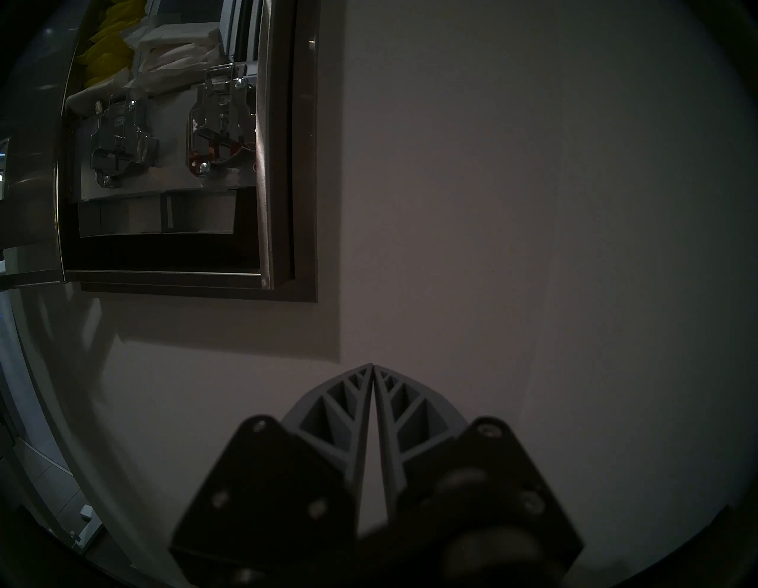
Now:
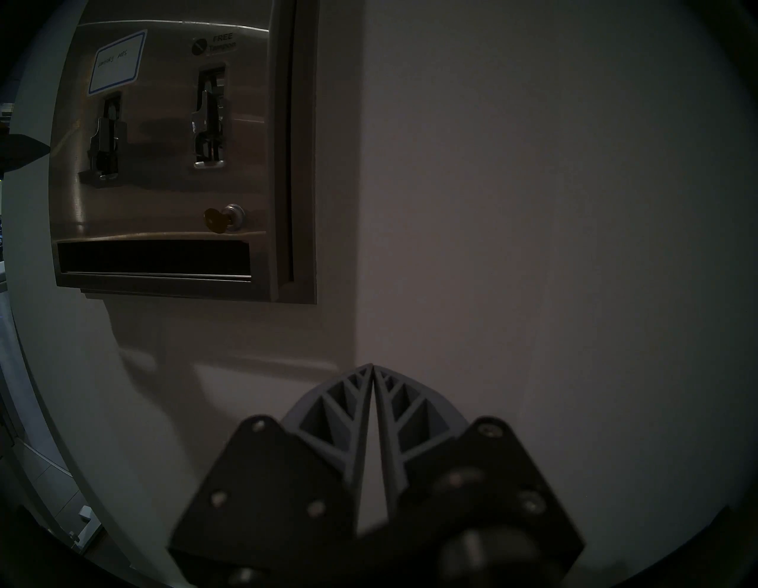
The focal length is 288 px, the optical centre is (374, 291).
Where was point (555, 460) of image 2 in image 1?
[554, 460]
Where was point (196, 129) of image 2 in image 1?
[197, 126]
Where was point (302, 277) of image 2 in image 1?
[301, 275]
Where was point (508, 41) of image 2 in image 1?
[509, 40]
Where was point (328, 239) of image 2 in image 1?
[327, 237]
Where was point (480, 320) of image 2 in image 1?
[479, 319]
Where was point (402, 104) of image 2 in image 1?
[402, 103]
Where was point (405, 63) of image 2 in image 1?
[405, 62]
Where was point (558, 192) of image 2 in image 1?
[559, 191]
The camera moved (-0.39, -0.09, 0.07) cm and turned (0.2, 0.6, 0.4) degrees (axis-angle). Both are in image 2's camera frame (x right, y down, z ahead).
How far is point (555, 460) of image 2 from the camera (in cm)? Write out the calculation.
In image 1: (554, 460)
Lens distortion: too large to triangulate
Depth ≈ 34.4 cm
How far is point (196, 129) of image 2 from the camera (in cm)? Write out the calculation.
In image 1: (197, 126)
Lens distortion: too large to triangulate
Depth ≈ 22.8 cm
